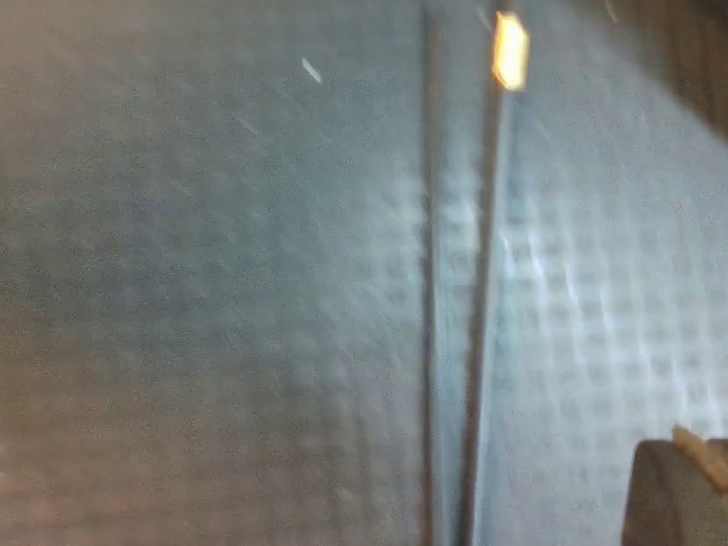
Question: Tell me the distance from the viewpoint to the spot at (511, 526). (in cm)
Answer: Approx. 25.1 cm.

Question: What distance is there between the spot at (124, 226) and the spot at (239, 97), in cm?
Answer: Approx. 5.6 cm.

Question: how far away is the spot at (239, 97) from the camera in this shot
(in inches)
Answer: Approx. 10.5 in.

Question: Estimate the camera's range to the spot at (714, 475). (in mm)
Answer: Approx. 97 mm.

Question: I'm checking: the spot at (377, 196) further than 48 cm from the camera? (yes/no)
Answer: No.

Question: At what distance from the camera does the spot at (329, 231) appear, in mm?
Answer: Approx. 259 mm.

